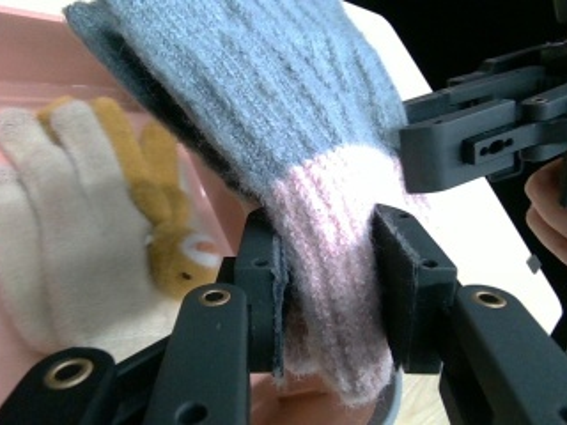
Question: What's the depth of the point at <330, 362> in this frame in centimeters? Roughly is fine. Return JSON.
Answer: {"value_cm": 9}

Question: I want to know how far the point at <108, 169> is from the camera. Give it in centimeters. Roughly is fine. Return JSON.
Answer: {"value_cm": 21}

Question: Find the depth of the point at <365, 84>. Give it in centimeters. Roughly is fine. Return JSON.
Answer: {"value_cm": 12}

Question: What's the length of the vector from the point at <330, 78> to the point at <466, 385> in centimeters? Roughly is fine. Return JSON.
Answer: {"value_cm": 8}

Question: Of the two, the point at <466, 385> and the point at <330, 78>, which is closest to the camera? Return JSON.
Answer: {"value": "point at <466, 385>"}

Question: Taking depth into account, what's the distance between the point at <170, 406> and the point at <321, 335> in centimeters? Roughly is fine. Return JSON.
Answer: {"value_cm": 5}

Question: How far would I have to move to get from the point at <330, 362> to the point at <365, 84> in a straight line in centimeters? Roughly is fine. Return JSON.
Answer: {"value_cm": 8}

Question: Camera distance of the point at <170, 406> in centimeters? Roughly is fine. Return JSON.
Answer: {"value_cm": 5}

